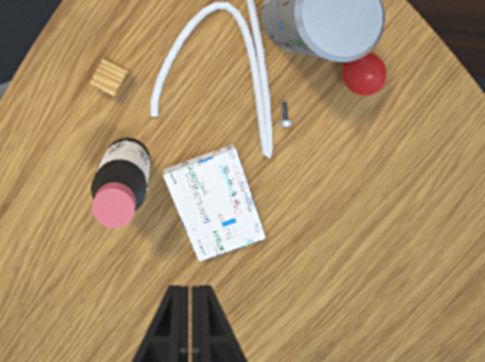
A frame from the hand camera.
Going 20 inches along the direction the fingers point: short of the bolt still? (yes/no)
no
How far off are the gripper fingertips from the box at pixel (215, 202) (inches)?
around 11.8 inches
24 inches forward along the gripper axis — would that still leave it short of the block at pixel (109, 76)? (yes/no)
no
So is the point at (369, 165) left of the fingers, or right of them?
right
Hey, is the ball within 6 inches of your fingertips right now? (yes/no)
no
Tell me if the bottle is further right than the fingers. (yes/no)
no
